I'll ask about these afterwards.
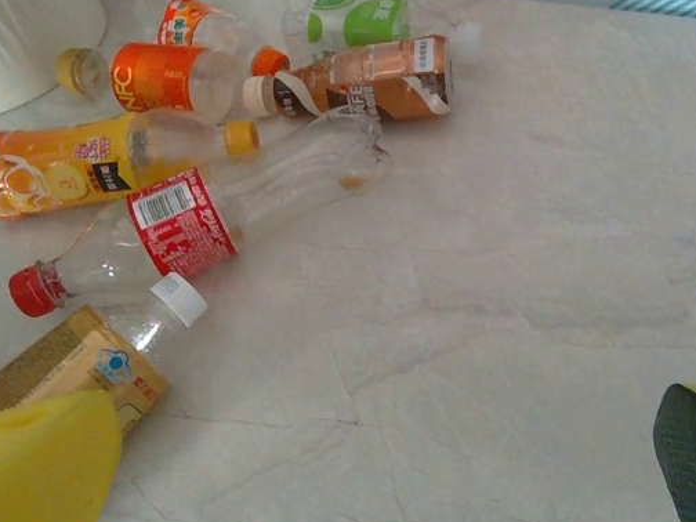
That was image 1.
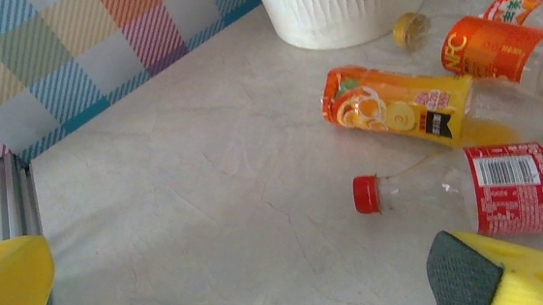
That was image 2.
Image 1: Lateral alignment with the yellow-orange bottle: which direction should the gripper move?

left

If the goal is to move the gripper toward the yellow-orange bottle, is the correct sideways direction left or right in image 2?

right

